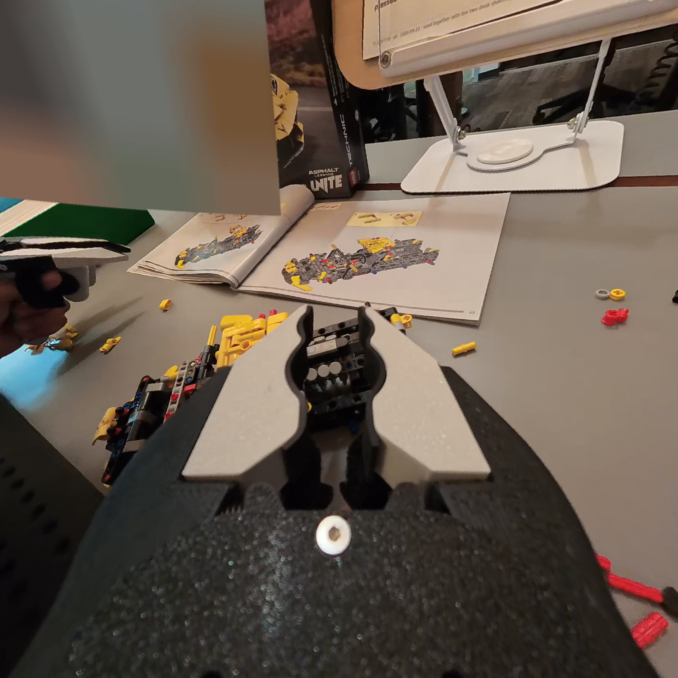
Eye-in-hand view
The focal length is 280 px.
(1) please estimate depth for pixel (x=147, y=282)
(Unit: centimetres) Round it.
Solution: About 42 cm.
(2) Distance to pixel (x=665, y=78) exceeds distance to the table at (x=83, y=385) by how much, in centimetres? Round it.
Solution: About 73 cm.
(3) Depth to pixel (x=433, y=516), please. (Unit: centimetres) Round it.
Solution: About 5 cm.
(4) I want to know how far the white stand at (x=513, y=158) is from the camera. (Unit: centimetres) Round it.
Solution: About 34 cm.
